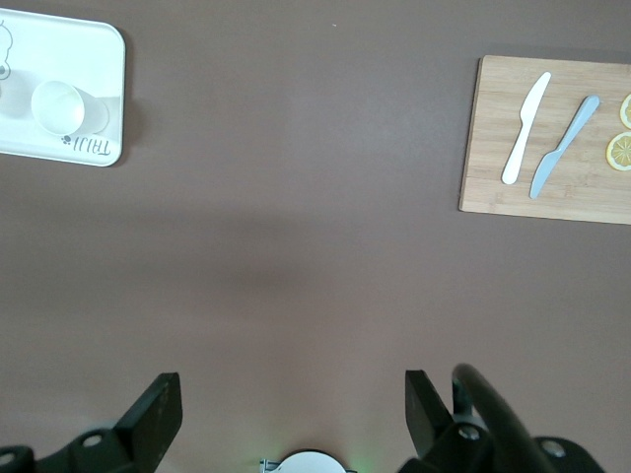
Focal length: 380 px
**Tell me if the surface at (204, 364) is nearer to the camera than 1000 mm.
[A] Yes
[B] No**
A

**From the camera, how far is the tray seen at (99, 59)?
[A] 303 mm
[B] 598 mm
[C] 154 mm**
B

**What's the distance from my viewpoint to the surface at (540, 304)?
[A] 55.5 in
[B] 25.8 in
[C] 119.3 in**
B

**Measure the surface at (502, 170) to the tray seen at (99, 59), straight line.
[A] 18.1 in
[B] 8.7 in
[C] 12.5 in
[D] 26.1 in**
D

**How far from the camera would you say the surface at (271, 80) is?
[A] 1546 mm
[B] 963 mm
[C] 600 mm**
C

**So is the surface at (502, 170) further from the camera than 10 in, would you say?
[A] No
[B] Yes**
B

